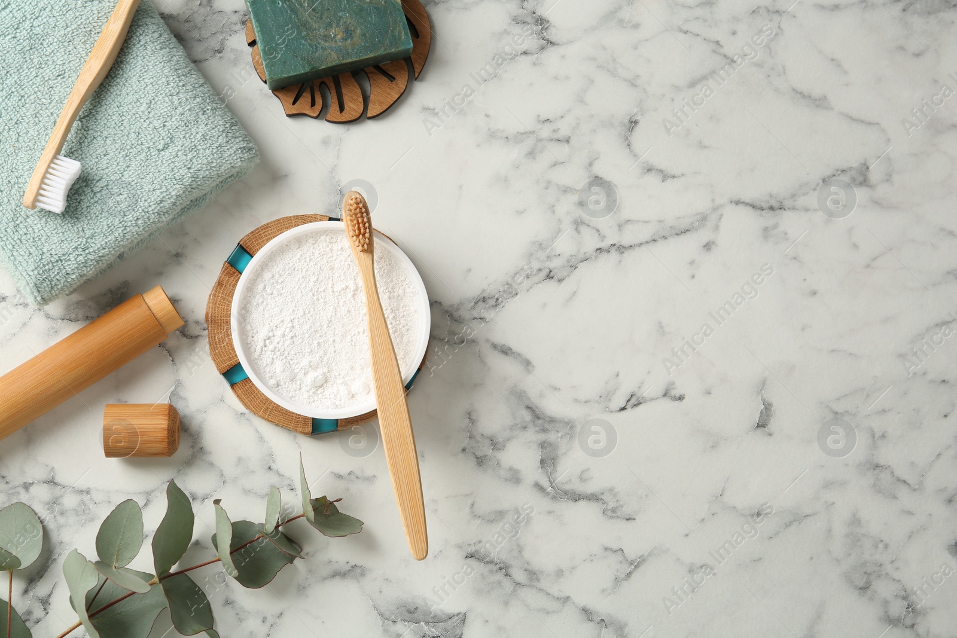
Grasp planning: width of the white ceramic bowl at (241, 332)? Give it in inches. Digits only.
4.0

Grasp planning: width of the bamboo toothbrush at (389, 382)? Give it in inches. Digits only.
0.5

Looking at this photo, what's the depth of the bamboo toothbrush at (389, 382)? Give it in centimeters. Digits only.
35.8

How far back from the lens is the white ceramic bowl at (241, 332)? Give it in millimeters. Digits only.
373

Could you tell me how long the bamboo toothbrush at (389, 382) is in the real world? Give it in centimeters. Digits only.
18.2

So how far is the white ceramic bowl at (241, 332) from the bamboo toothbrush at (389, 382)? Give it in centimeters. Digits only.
8.1

